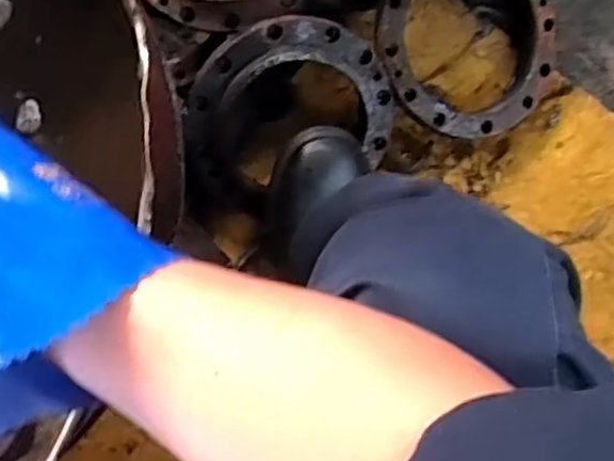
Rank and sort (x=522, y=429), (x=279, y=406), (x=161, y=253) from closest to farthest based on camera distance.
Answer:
(x=522, y=429) → (x=279, y=406) → (x=161, y=253)

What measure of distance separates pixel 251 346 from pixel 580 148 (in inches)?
26.85

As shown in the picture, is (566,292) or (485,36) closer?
(566,292)

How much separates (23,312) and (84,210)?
5.1 cm

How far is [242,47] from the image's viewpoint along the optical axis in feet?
2.204

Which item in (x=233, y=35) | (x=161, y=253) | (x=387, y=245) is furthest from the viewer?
(x=233, y=35)

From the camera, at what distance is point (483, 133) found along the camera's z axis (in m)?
0.785

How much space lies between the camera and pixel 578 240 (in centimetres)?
81.9

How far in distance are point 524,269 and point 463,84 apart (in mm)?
559

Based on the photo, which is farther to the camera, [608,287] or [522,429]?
[608,287]

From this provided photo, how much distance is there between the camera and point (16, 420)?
0.264 meters

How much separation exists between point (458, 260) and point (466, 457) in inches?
3.75

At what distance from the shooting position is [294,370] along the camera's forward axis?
0.788ft

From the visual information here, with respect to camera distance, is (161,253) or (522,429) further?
(161,253)

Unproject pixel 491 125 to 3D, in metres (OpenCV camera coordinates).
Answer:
(0.194, -0.110, 0.783)

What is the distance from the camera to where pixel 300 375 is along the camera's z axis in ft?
0.787

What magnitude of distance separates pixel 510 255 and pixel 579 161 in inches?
23.00

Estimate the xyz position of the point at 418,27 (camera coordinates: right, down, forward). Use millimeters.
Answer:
(123, -224, 817)

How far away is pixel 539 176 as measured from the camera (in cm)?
82.4

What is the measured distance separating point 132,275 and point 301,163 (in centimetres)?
44.1

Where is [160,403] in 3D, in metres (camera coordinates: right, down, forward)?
(-0.049, 0.058, 0.254)

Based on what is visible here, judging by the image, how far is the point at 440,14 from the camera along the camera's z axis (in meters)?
0.816

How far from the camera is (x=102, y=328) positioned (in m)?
0.254
